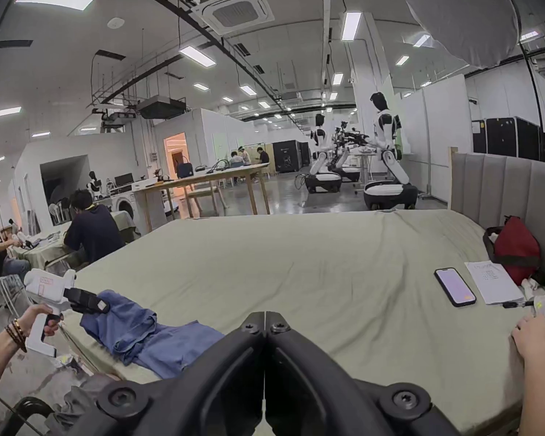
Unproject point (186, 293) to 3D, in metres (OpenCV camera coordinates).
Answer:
(-0.265, 0.233, 0.575)

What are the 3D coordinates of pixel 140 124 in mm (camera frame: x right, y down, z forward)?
(-5083, -3719, 6422)

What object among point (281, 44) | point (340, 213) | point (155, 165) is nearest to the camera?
point (340, 213)

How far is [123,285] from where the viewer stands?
2.108 ft

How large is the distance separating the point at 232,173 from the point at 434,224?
5.944 feet

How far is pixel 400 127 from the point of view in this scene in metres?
2.106

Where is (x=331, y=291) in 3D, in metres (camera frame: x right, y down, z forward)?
(0.158, 0.194, 0.515)

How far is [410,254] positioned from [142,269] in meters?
1.068

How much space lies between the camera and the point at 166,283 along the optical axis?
64.6cm

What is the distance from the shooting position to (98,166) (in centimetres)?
537.2

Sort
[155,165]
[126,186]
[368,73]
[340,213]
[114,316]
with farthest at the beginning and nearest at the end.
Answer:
[155,165]
[368,73]
[126,186]
[340,213]
[114,316]

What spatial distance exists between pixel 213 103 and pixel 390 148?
8530 mm

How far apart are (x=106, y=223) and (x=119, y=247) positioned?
0.745 feet

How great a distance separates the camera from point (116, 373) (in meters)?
0.280

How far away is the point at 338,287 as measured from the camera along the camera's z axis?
52.4cm

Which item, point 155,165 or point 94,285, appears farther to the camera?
point 155,165

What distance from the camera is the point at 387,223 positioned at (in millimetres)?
924

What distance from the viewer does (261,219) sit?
1.266 metres

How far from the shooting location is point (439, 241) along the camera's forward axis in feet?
2.122

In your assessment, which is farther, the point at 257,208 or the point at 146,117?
the point at 146,117

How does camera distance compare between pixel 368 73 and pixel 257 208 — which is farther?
pixel 368 73

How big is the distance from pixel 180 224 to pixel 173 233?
0.739 ft

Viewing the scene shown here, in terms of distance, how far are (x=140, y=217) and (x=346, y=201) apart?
314.5 cm
